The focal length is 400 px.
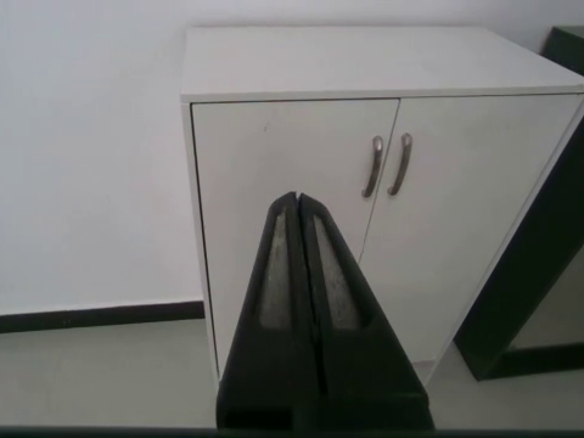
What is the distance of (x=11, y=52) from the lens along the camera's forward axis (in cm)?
56.8

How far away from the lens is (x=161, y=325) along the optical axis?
1003 millimetres

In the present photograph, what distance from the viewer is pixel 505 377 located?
3.309 ft

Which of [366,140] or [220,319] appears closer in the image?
[366,140]

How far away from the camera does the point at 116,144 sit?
691mm

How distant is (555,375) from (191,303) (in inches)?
36.80

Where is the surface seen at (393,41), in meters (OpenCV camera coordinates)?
(0.143, -0.251, 0.575)

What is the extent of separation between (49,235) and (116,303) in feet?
0.821

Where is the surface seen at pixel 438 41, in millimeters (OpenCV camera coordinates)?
(210, -256, 589)

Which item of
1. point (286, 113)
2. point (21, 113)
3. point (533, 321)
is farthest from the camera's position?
point (533, 321)

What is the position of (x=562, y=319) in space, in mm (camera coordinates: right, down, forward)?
(553, 206, 844)

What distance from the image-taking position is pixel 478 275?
68.6cm

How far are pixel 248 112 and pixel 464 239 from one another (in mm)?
397

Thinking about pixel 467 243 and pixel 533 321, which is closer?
pixel 467 243

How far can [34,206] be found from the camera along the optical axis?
2.421 feet

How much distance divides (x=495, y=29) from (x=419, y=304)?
0.487m

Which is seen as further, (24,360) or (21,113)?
(24,360)

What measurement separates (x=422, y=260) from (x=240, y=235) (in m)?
0.300

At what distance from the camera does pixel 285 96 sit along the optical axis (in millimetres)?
412

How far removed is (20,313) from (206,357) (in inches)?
18.36

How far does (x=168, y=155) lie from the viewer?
724 mm

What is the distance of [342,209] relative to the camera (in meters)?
0.533

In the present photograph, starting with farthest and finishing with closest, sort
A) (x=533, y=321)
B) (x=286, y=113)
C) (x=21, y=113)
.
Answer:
(x=533, y=321), (x=21, y=113), (x=286, y=113)
